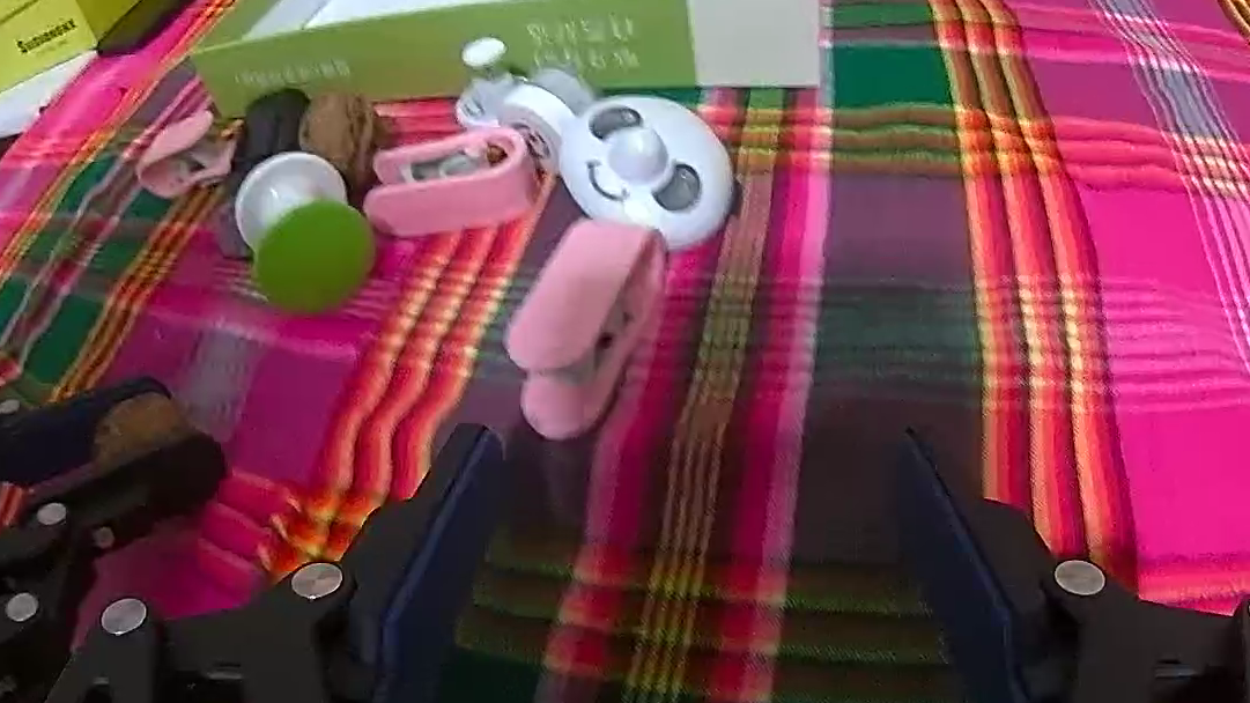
(1) The pink clip at x=594, y=296, length end to end?
Solution: approx. 4.6 cm
(2) Could you estimate how far the plaid cloth is from the camera?
Solution: approx. 16.3 cm
